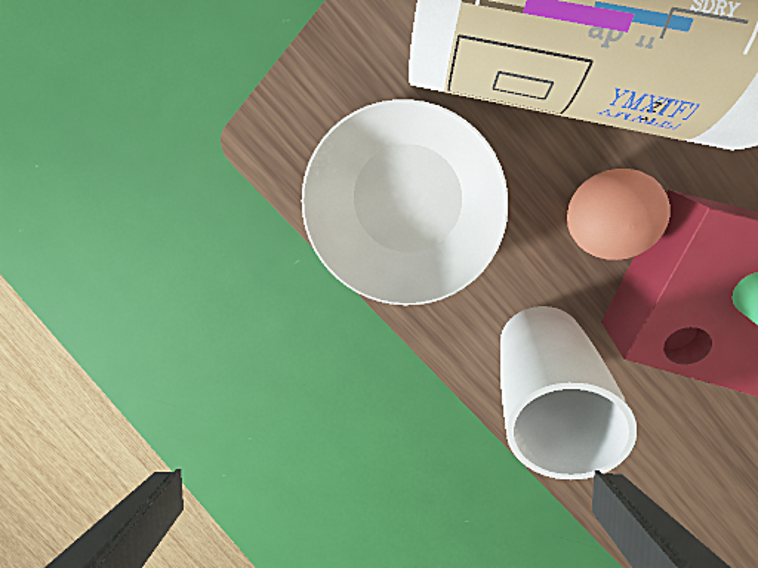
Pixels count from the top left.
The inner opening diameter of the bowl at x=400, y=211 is 101 millimeters.
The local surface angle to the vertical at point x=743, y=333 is 90°.
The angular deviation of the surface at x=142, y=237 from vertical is 90°.
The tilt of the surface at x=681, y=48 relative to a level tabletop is 10°.
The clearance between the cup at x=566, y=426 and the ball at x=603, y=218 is 39 millimeters.
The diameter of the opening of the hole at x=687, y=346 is 20 millimeters.
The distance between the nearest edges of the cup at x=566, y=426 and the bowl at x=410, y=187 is 40 millimeters.
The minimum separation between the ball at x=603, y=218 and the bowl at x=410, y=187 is 30 millimeters.
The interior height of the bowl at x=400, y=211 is 26 millimeters.
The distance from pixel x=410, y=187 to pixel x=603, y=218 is 97 millimeters.
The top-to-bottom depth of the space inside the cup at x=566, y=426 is 72 millimeters.
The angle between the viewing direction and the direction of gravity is 25°.
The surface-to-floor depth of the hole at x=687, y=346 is 15 millimeters.
